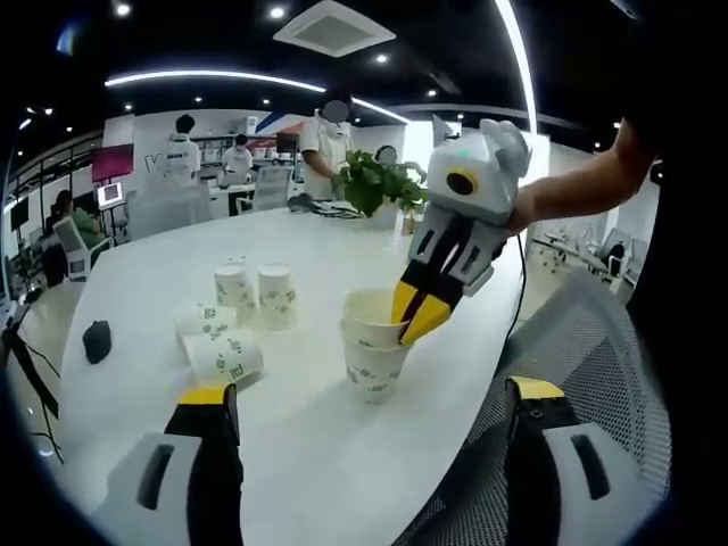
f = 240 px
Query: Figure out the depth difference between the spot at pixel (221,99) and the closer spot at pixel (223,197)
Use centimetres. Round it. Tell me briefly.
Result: Something like 100 cm.
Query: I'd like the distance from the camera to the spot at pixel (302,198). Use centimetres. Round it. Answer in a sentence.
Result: It's about 116 cm away.
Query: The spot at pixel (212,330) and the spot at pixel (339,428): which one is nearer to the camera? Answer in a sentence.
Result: The spot at pixel (339,428) is the nearer one.
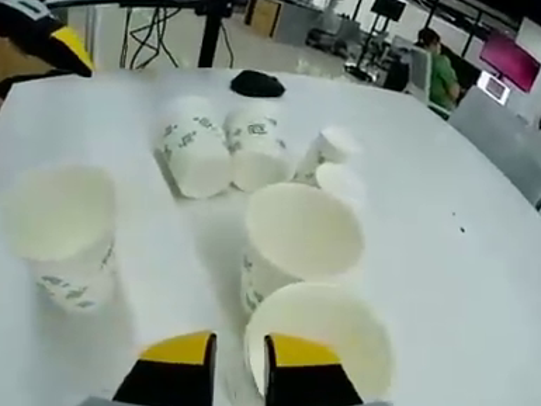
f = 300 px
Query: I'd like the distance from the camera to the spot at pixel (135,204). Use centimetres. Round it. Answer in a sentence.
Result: It's about 25 cm away.
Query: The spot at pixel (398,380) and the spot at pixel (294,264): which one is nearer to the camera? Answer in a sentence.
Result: The spot at pixel (294,264) is the nearer one.
